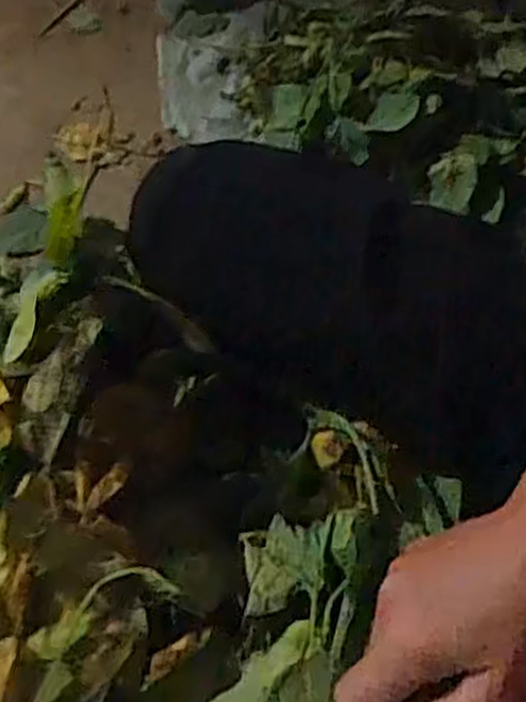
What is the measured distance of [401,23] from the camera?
0.967m

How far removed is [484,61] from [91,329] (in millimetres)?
724

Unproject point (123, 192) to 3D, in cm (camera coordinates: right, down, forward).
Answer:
(-18.9, -21.5, 105.9)

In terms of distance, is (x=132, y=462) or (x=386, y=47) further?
(x=386, y=47)

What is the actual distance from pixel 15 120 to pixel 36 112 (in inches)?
1.26

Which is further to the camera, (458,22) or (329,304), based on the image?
(458,22)

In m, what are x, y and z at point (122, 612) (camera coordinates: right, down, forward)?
(-0.071, 0.131, 0.420)

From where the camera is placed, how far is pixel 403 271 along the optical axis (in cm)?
48.1

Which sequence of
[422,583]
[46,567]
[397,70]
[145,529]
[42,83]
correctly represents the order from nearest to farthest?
[422,583], [46,567], [145,529], [397,70], [42,83]

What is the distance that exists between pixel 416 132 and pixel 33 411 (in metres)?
0.651

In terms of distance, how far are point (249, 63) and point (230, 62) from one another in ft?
0.095

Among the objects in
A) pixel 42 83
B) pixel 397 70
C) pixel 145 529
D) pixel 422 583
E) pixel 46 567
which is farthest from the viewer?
pixel 42 83

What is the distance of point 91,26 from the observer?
1119 mm

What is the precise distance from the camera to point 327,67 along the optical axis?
966 mm

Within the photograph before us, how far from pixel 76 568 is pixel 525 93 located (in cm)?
77.4

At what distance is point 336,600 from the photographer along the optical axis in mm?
412

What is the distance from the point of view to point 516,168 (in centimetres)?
90.9

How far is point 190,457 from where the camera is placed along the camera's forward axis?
0.489 m

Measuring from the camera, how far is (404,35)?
96.2 centimetres

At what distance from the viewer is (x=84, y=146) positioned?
102.1 centimetres

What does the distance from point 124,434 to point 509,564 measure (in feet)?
0.777

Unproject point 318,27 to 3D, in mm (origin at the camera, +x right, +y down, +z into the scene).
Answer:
(74, -427, 1002)
